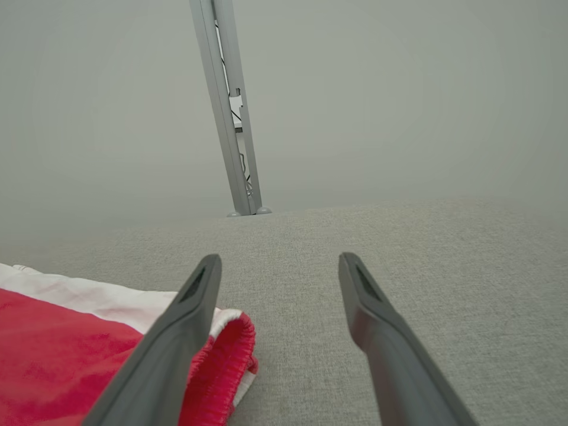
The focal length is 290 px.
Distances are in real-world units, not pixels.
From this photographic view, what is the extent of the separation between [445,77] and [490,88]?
9.7 centimetres

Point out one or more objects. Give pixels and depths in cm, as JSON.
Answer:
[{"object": "slim metal post", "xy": [229, 118], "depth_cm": 61.9}, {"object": "plain pale grey wall", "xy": [429, 89], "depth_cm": 60.2}]

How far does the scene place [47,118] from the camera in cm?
59.7

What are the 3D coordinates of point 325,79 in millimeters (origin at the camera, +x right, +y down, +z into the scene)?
(81, -261, 594)

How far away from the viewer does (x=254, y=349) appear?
0.188 m

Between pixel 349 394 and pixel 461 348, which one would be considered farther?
pixel 461 348

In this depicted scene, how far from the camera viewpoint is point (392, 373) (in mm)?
64

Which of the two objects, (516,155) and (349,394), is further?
(516,155)

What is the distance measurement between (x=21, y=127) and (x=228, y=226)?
1.884ft

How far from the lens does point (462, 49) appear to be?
1.874 feet

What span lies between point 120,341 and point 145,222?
571 mm

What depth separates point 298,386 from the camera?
163 millimetres

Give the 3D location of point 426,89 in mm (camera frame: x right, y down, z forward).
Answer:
(284, -245, 602)

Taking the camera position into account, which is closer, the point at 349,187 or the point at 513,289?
the point at 513,289

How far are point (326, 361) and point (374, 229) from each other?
0.182 meters

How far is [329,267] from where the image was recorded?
0.867ft

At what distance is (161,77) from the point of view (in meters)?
0.578

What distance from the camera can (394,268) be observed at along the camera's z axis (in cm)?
25.7
